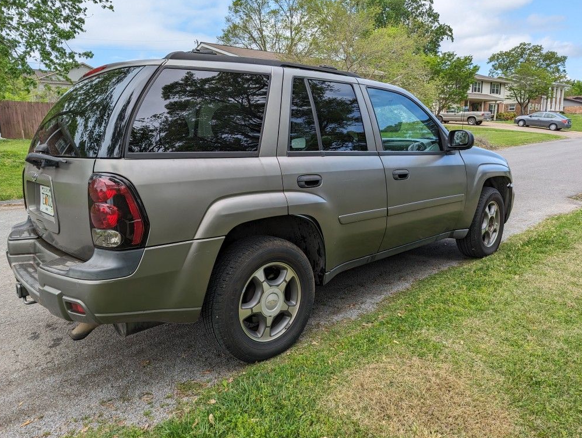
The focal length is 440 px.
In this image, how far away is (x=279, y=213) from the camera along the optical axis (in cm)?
279

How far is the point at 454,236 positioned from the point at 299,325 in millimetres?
2269

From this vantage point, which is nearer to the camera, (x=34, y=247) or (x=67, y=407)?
(x=67, y=407)

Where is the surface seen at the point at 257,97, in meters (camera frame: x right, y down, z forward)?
(-0.22, -0.79, 2.88)

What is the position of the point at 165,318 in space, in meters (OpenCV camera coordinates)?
(-0.72, 0.57, 2.51)

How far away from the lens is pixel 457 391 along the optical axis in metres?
2.40

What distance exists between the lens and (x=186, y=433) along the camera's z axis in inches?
83.8

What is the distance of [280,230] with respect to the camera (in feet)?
10.1

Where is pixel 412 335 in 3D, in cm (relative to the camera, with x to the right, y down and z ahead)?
(83, 80, 302)

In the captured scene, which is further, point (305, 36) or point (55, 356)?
point (305, 36)

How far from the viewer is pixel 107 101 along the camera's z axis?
2532 mm

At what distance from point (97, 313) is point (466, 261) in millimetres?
3847

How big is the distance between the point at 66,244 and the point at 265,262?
46.4 inches

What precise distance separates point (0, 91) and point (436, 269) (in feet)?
44.3

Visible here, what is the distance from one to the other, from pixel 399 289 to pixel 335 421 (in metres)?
2.10

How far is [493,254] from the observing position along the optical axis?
492cm

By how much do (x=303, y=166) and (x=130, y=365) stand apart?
5.74ft

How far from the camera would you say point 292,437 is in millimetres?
2093

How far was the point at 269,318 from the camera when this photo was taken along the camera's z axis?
9.44 feet

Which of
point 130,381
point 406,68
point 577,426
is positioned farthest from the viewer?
point 406,68

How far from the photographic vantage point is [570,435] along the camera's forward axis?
2075 mm

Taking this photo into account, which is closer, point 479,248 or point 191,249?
point 191,249

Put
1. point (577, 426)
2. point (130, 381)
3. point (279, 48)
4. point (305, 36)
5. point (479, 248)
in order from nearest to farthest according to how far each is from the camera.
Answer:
point (577, 426) < point (130, 381) < point (479, 248) < point (305, 36) < point (279, 48)
